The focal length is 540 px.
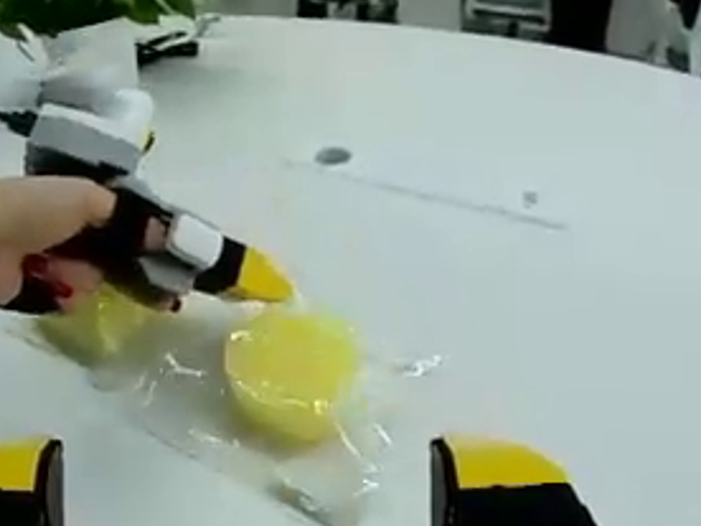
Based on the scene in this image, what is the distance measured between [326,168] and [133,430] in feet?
1.13

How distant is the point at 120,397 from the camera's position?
0.32 m

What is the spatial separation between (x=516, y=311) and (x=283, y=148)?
0.34m

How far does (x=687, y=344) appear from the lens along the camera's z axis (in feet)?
1.12

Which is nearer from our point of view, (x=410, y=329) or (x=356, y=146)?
(x=410, y=329)

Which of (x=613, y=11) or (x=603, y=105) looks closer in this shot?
(x=603, y=105)

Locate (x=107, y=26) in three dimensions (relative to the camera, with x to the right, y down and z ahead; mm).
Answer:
(-350, -350, 679)

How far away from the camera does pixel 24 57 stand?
41.68 inches

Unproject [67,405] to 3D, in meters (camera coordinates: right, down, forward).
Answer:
(-0.180, 0.098, 0.309)

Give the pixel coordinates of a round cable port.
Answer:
(333, 153)

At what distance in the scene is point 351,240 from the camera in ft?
1.50

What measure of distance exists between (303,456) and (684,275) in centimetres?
34.7

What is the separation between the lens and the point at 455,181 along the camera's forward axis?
0.53 metres

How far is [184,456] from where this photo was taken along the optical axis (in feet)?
0.94

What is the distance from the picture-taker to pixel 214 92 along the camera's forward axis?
76.1cm

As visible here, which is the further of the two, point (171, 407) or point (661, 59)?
point (661, 59)

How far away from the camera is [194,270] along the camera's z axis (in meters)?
0.30

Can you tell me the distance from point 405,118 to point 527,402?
0.44 m
